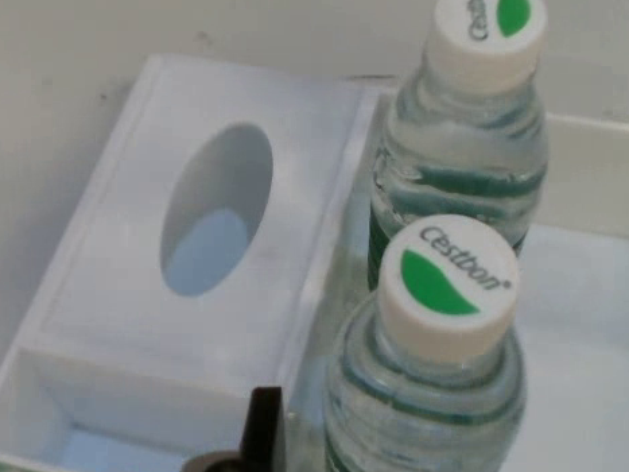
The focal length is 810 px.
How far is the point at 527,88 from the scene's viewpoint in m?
0.240

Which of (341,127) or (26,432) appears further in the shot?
(341,127)

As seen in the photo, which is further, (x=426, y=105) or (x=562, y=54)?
(x=562, y=54)

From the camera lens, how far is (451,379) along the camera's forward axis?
0.196m

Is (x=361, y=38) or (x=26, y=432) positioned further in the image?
(x=361, y=38)

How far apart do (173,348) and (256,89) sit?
0.422 ft

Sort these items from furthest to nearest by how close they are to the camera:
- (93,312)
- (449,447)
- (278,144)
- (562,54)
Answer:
(562,54) → (278,144) → (93,312) → (449,447)

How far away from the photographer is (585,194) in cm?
38.7

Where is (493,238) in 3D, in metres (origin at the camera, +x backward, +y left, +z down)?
(-0.187, -0.041, 0.000)

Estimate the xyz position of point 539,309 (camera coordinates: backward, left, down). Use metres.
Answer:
(-0.385, -0.106, 0.035)

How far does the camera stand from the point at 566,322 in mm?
380

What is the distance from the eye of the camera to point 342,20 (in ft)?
1.639

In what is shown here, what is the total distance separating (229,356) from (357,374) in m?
0.092

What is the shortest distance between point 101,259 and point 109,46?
0.222m

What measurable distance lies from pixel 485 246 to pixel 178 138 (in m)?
0.195

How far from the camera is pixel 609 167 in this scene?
37.0 centimetres

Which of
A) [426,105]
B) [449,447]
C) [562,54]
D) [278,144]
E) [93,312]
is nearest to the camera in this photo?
[449,447]

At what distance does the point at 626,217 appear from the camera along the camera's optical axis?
1.286 ft

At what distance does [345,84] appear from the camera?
1.196ft

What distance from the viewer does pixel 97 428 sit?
0.352m

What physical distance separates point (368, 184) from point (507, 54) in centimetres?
13.6

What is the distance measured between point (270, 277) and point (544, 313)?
0.480ft

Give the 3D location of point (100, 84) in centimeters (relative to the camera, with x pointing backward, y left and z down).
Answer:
(-47.9, 12.4, -8.8)
